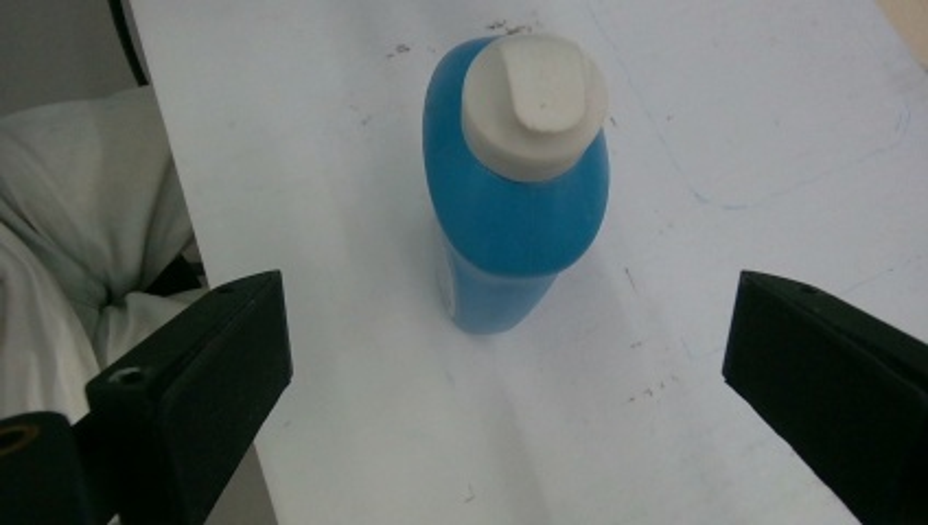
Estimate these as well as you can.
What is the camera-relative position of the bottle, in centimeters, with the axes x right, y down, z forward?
(1.0, -2.5, 10.0)
